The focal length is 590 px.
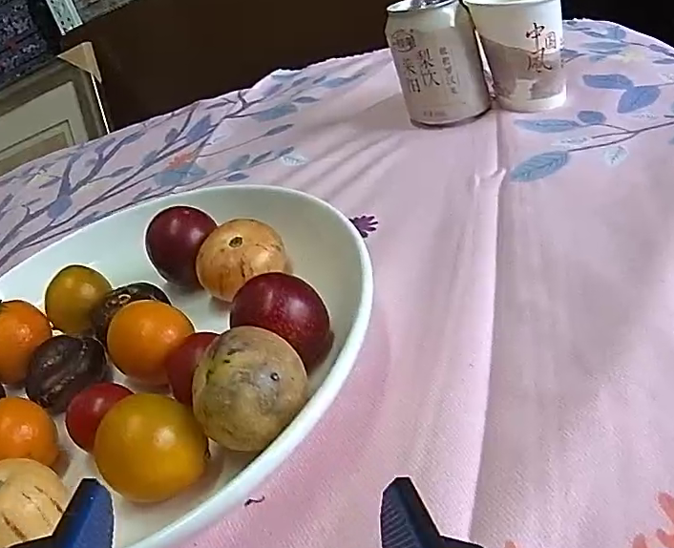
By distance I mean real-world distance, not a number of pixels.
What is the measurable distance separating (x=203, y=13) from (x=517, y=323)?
3.745 ft

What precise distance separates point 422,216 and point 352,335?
0.14 metres

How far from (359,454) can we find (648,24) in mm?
1122

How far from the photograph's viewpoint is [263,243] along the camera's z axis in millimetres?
275

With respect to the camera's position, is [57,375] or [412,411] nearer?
[412,411]

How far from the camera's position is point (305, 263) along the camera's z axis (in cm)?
28.0

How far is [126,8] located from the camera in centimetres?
115.5

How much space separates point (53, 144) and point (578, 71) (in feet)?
3.90

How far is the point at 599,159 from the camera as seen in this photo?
31.0 cm

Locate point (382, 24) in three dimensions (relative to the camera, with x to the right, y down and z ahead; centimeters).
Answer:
(10.5, -50.9, 112.4)

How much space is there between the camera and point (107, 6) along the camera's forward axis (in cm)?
119.4

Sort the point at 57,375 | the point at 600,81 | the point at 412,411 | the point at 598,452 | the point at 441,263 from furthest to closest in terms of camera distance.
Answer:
1. the point at 600,81
2. the point at 441,263
3. the point at 57,375
4. the point at 412,411
5. the point at 598,452

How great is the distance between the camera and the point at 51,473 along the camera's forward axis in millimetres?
180

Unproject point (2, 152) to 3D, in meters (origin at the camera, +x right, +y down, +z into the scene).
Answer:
(-0.810, -0.324, 1.266)

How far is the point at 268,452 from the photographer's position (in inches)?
6.41

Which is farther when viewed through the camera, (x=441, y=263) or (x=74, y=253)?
(x=74, y=253)

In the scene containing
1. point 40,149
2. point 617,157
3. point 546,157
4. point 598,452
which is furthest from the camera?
point 40,149

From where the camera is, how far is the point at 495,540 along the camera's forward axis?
153 mm

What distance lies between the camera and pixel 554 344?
0.21 metres

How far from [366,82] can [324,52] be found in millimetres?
679

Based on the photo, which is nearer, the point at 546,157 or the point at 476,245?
the point at 476,245

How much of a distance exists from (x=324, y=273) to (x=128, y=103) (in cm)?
115.4

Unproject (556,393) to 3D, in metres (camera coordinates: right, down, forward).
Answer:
(0.076, 0.039, 0.190)
